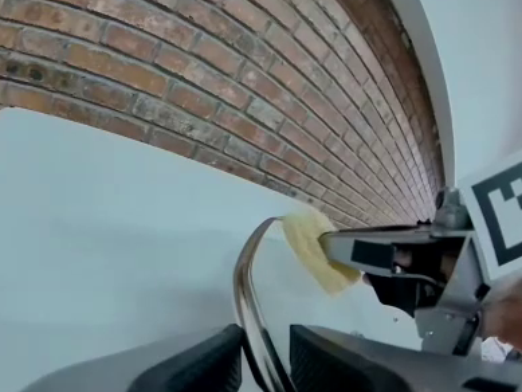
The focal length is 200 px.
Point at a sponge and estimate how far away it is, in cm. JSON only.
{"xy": [305, 227], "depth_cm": 20.8}
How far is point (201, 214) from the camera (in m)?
0.28
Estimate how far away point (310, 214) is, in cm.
21.7
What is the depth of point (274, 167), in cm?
65.1
